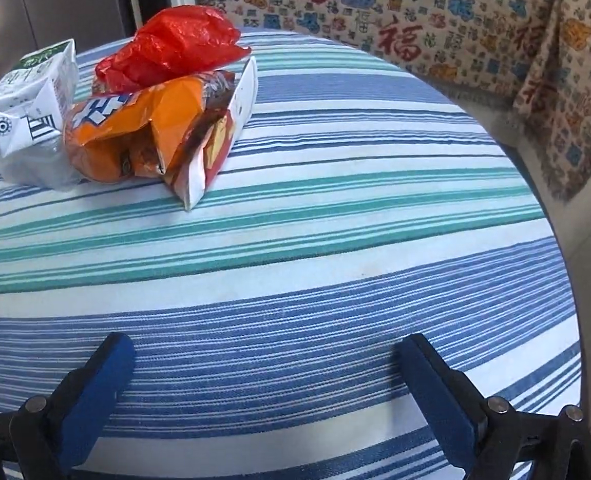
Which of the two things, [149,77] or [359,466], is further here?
[149,77]

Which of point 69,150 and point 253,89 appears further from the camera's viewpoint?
point 253,89

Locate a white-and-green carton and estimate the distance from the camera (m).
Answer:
[34,105], 0.113 m

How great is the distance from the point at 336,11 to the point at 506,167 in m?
0.686

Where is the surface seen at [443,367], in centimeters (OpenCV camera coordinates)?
(4.6, 3.8, 8.3)

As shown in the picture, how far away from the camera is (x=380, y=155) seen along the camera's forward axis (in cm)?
18.4

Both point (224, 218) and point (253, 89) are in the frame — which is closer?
point (224, 218)

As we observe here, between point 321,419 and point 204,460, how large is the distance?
0.138ft

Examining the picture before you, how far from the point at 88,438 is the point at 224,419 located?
4.6cm

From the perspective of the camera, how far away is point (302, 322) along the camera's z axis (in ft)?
0.384

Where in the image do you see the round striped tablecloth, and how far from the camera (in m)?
[319,267], 0.133 m

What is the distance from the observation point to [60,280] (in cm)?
11.7

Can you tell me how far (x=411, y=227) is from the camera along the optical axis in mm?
150

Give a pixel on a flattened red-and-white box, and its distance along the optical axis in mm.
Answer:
[221,133], 135 mm

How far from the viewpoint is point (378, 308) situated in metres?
0.123

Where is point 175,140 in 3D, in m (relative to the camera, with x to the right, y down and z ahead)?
(-0.044, -0.038, 0.109)

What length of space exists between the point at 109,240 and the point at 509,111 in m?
0.980

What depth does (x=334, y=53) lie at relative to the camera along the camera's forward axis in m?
0.297

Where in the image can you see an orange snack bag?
(124, 128)

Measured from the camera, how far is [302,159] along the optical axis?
17.5cm

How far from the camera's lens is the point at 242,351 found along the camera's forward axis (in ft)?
0.355

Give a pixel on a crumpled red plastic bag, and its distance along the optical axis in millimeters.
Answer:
[172, 43], 125 millimeters
